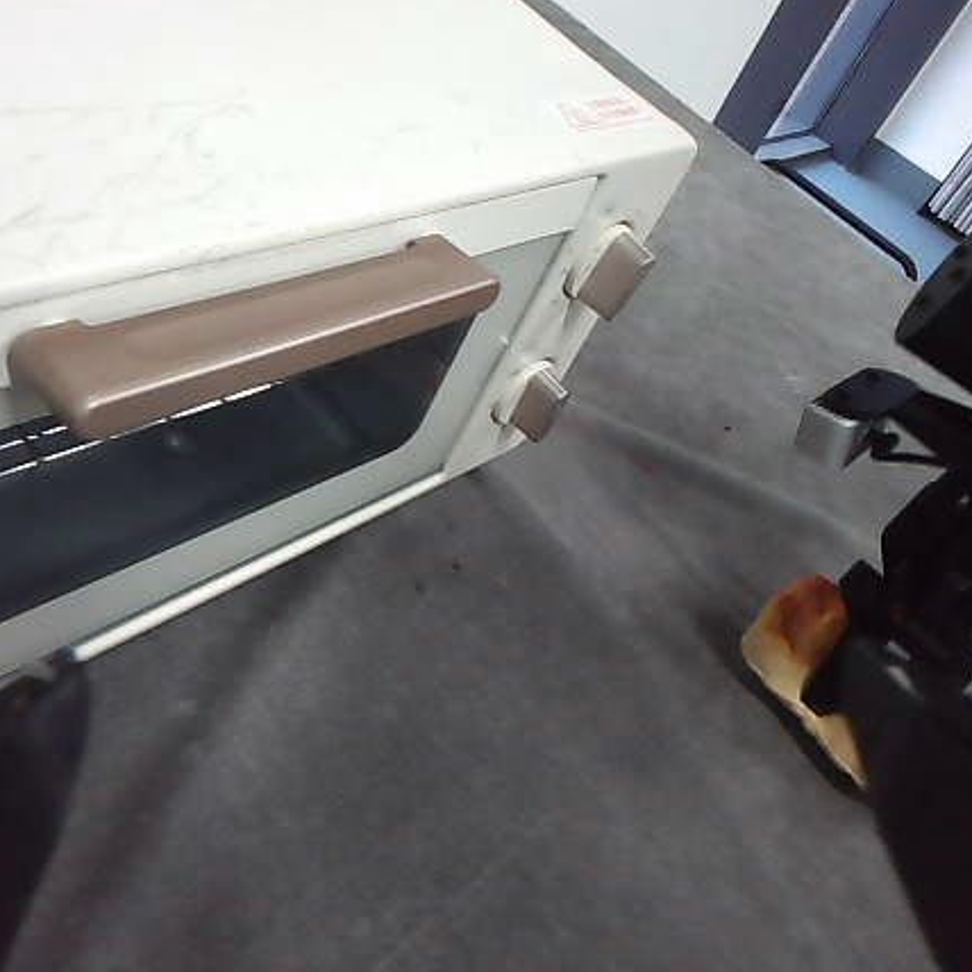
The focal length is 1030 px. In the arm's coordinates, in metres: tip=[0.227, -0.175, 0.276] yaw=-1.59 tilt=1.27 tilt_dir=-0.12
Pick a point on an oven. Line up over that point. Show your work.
Oven: pixel (137, 135)
Spot straight below the gripper: below the image
Gap right in the image ≈ -0.079 m
Gap up in the image ≈ 0.172 m
Image right, in the arm's axes = (cos(yaw), sin(yaw)) = (cos(-1.59), sin(-1.59)) = (-0.019, -1.000)
Image up, in the arm's axes = (-sin(yaw), cos(yaw)) = (1.000, -0.019)
Move = gap right * image right + gap up * image up = -0.079 * (-0.019, -1.000) + 0.172 * (1.000, -0.019) = (0.174, 0.076) m
Target = tip + move = (0.227, -0.175) + (0.174, 0.076) = (0.401, -0.099) m
Length of the move = sqrt(0.174^2 + 0.076^2) = 0.190 m
Lined up to begin with (within 0.02 m)? 0.190 >= 0.02, so no
